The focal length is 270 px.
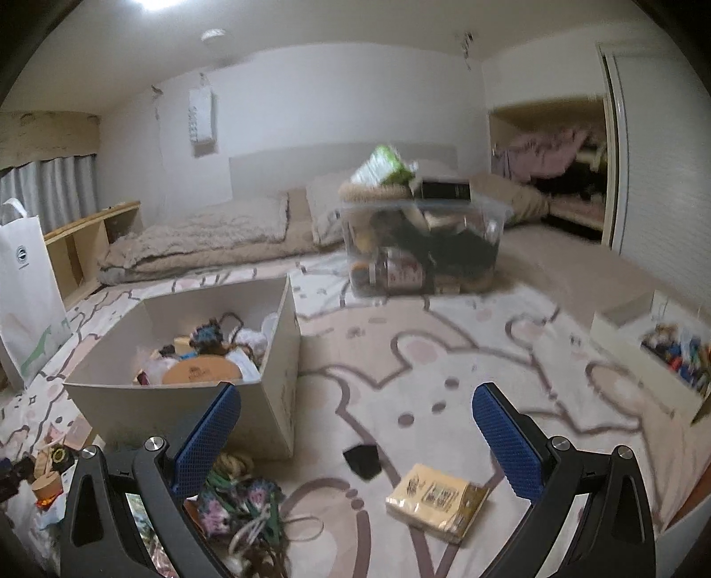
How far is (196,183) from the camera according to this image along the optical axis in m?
1.094

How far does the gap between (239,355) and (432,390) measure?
258mm

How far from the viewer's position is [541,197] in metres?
0.967

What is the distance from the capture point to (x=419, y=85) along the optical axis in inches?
41.17

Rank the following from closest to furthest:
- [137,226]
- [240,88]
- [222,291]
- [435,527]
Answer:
[435,527], [222,291], [240,88], [137,226]

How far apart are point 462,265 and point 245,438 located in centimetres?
50.4

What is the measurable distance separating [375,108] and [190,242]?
1.040m

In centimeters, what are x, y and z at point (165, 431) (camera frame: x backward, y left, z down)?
(-21.6, 20.6, 13.4)

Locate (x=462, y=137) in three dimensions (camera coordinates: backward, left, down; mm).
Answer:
(-1212, -570, -919)

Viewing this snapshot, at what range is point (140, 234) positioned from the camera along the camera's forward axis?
806 mm

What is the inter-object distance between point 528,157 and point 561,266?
0.708 meters

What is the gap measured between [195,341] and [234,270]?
1.779 feet

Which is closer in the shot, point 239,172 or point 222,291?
point 222,291

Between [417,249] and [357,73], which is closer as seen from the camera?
[417,249]

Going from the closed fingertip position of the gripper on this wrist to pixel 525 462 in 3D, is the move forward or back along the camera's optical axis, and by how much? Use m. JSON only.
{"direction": "back", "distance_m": 0.067}

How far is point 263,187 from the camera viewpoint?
3.847ft

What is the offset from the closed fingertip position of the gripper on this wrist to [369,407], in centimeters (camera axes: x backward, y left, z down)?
(-19.1, -1.2, 8.7)

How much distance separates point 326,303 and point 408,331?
0.195 meters

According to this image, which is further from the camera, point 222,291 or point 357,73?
point 357,73

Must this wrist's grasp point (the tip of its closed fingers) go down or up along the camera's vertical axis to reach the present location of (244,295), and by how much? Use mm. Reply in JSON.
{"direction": "up", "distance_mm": 55}

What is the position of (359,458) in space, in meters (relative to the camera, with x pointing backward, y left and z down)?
(-0.235, -0.001, 0.146)

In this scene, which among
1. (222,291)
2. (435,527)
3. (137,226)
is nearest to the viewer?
(435,527)

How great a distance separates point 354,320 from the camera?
1.690 feet

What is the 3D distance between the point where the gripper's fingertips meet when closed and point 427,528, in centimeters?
15.6

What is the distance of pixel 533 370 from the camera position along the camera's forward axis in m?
0.328

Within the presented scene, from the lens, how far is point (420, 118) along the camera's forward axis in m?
1.139

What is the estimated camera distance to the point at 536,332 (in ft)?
1.336
